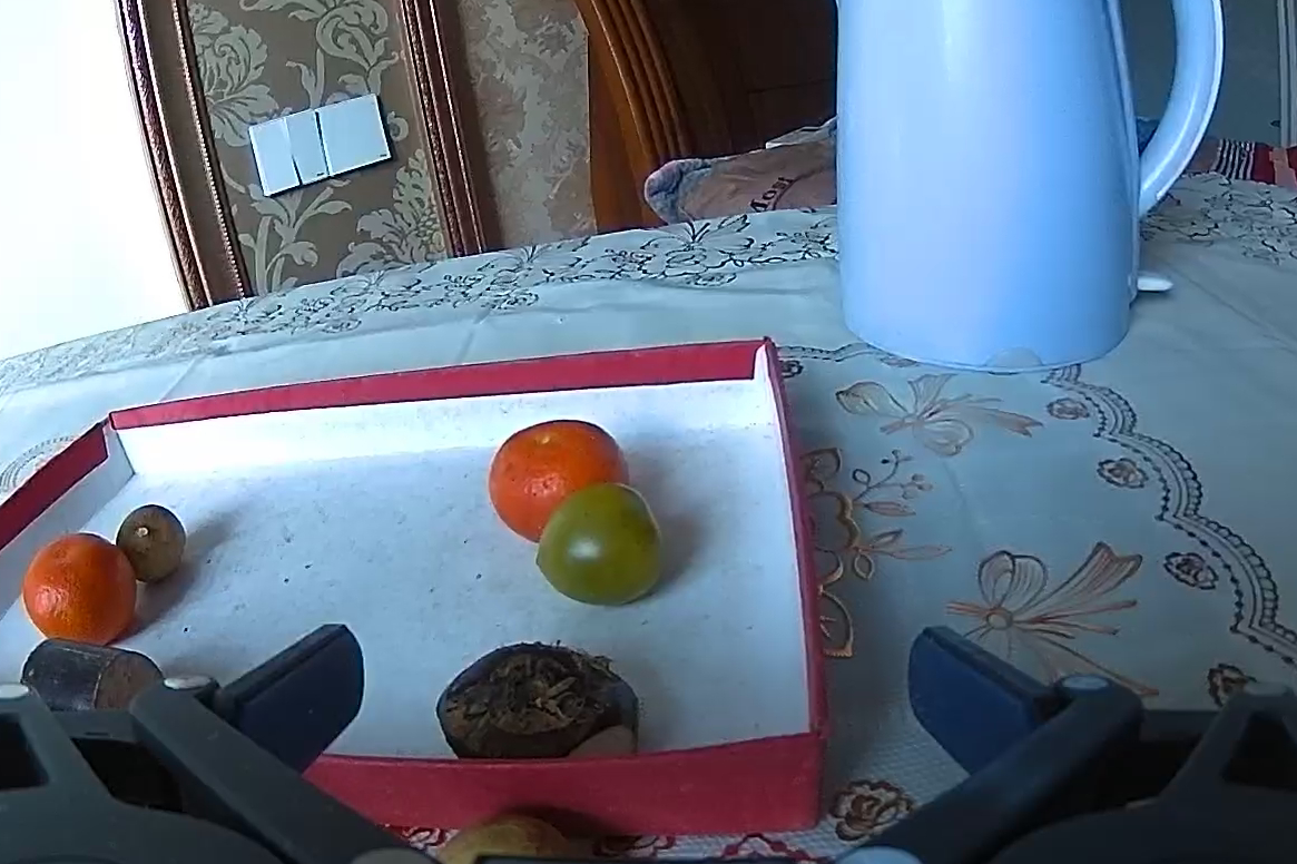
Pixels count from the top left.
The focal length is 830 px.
closest to cam between the green fruit at (600, 545) and the red tray?
the red tray
how wide would u say the green fruit at (600, 545) is
Give it in millimeters. No need to be exact.
34 mm
Find the real distance, not the image one, between the red tray at (617, 789) and the green fruit at (600, 545). Give it in millimeters. No need to be exact.
80 mm
Give the 3D distance separating the small brown fruit at (151, 541) and the light blue kettle at (995, 116). Give it in millimeters. No need to be exact.
372 mm
